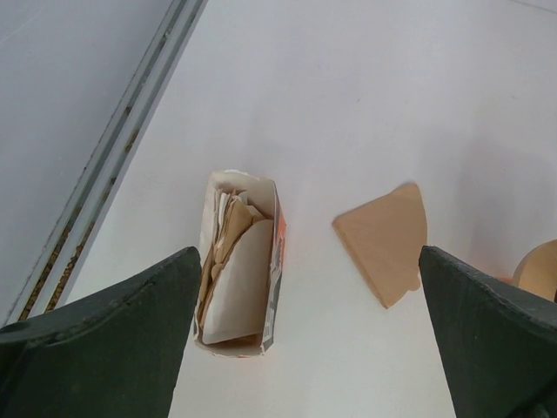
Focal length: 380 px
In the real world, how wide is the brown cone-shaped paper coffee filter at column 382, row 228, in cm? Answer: 9.5 cm
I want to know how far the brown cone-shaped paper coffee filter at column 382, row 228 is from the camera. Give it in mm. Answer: 438 mm
